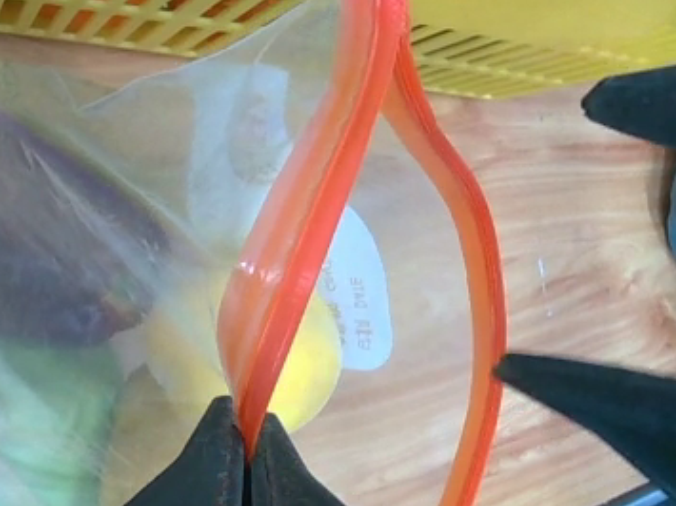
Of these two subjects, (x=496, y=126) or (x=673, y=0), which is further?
(x=496, y=126)

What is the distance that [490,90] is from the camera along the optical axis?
47.6 cm

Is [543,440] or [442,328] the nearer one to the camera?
[442,328]

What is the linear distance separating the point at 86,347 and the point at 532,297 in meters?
0.343

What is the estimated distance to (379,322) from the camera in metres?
0.441

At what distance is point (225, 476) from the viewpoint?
0.327ft

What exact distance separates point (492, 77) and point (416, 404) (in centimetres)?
19.5

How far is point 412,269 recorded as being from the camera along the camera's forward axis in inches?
18.38

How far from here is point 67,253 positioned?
0.922ft

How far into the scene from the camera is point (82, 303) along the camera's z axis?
0.903ft

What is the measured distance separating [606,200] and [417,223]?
18.7 centimetres

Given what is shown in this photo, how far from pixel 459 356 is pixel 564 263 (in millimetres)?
120

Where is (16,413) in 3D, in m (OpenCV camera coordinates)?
(-0.113, 0.056, 0.246)

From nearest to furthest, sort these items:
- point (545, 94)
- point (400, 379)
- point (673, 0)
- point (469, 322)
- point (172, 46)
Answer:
1. point (673, 0)
2. point (172, 46)
3. point (400, 379)
4. point (469, 322)
5. point (545, 94)

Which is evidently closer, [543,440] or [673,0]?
[673,0]

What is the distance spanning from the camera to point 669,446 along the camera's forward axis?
15.8cm

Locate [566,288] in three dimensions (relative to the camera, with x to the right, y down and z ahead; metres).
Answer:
(0.160, 0.026, 0.548)

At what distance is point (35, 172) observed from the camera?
29.3 centimetres

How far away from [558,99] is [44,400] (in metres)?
0.435

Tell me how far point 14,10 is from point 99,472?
0.628ft

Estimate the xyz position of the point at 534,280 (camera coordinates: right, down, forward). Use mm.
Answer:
(133, 20, 530)

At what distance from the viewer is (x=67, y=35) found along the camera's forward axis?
13.16 inches

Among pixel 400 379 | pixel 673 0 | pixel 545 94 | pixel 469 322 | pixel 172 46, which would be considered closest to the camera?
pixel 673 0
